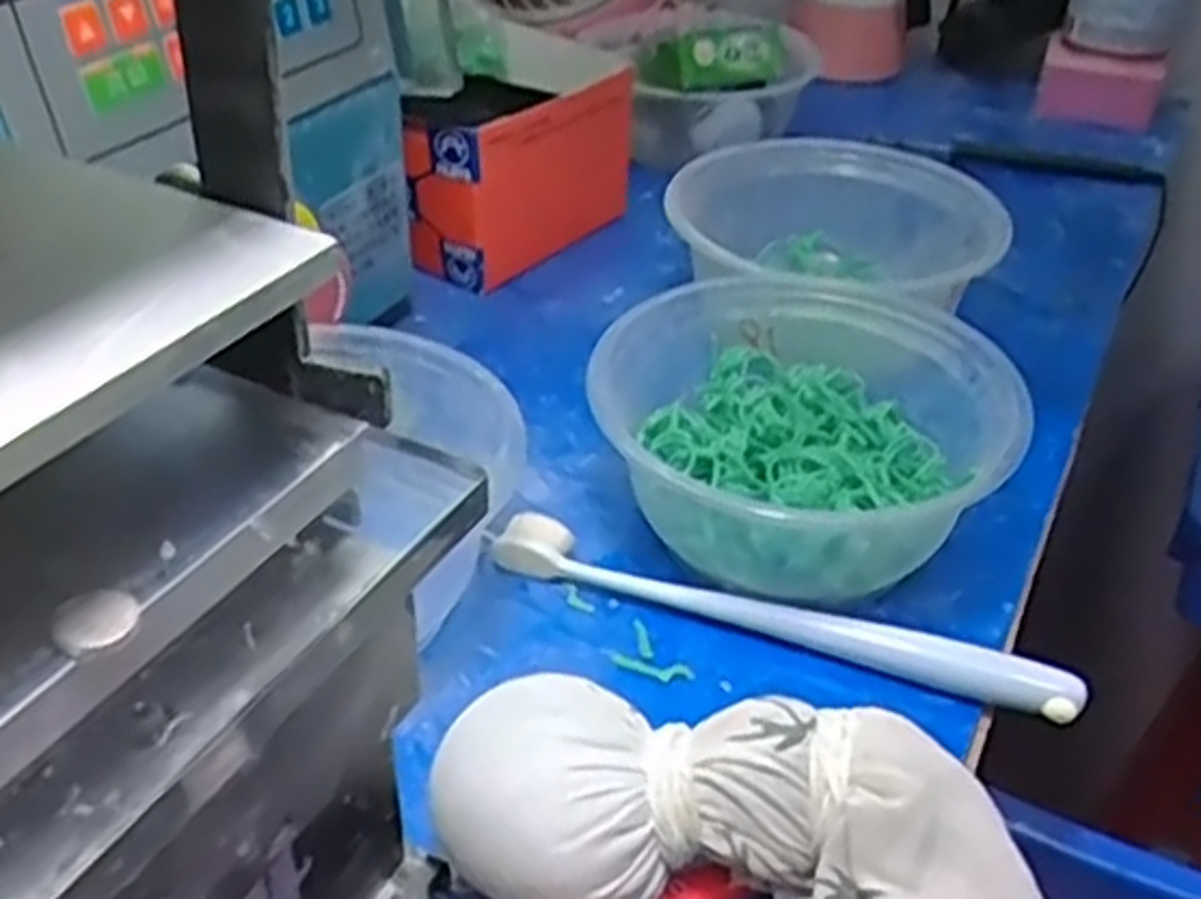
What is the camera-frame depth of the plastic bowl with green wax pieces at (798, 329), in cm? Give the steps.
Opposite edges: (589, 408), (1033, 408)
Physical size across the view ≈ 14.7 cm
Apparent size = 1033 - 589 = 444 px
Focal length ≈ 1210 px
Distance from the camera = focal length * physical size / apparent size = 1210 * 14.7 / 444 = 40.1 cm
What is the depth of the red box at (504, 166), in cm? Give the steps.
Opposite edges: (406, 176), (628, 176)
Physical size across the view ≈ 10.4 cm
Apparent size = 628 - 406 = 222 px
Distance from the camera = focal length * physical size / apparent size = 1210 * 10.4 / 222 = 56.7 cm
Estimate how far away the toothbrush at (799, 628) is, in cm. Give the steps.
Opposite edges: (489, 537), (1087, 703)
Physical size across the view ≈ 19.3 cm
Apparent size = sqrt((1087 - 489)^2 + (703 - 537)^2) = 621 px
Distance from the camera = focal length * physical size / apparent size = 1210 * 19.3 / 621 = 37.6 cm
